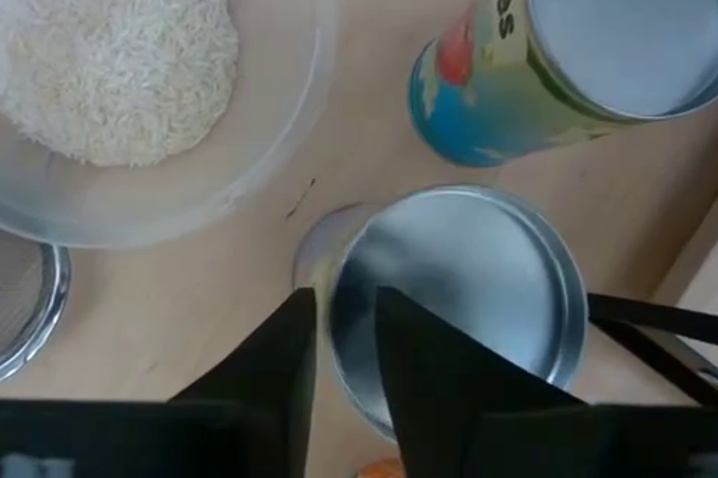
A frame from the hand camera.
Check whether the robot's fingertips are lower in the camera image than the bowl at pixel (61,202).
Yes
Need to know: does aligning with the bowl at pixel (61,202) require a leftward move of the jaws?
Yes
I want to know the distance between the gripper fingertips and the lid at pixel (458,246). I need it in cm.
About 3.7 centimetres
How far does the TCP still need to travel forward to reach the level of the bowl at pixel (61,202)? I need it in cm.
About 6.7 centimetres
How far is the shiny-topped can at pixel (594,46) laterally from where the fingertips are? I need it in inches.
Right 2.7 inches
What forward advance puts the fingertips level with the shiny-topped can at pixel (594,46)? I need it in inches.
About 1.4 inches
